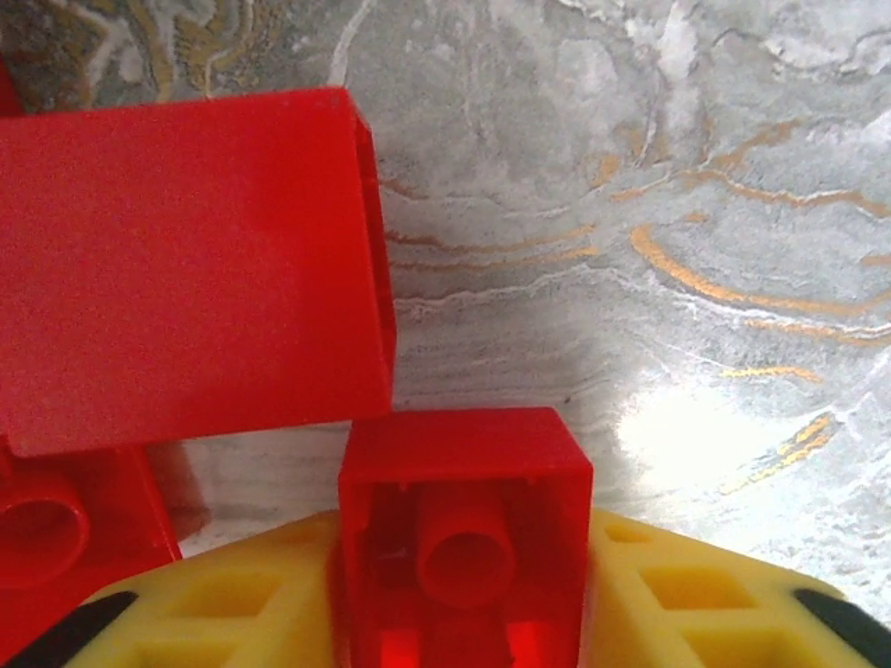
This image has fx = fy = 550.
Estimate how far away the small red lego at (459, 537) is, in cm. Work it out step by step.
Real size ≈ 3.3 cm
Endpoints: (341, 537), (588, 537)
Apparent size = 588 - 341 = 247 px
Distance = focal length * real size / apparent size = 550 * 3.3 / 247 = 7.3 cm
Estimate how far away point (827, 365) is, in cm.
9.3
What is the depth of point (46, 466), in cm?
7.6
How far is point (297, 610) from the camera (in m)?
0.061
